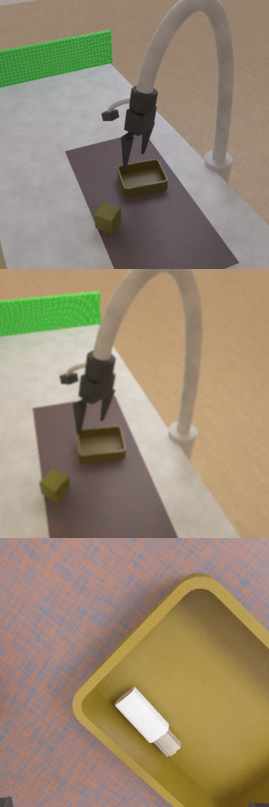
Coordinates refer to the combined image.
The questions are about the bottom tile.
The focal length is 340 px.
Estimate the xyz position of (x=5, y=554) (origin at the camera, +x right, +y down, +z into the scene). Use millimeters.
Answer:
(-81, -75, 211)

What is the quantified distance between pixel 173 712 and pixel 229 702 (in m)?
0.036

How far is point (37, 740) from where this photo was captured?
0.253 metres

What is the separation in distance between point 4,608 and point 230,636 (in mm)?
146

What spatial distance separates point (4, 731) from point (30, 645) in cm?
7.4

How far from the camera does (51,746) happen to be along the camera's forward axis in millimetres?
253

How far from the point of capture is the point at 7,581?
21.7 centimetres

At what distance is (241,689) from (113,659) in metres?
0.085

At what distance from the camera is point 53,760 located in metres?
0.257

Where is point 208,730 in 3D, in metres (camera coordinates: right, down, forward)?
(0.049, 0.038, 0.226)

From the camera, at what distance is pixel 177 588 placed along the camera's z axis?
165 millimetres

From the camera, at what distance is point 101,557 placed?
0.203 meters

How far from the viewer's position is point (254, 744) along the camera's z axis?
0.734ft

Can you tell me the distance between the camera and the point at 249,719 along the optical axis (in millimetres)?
219
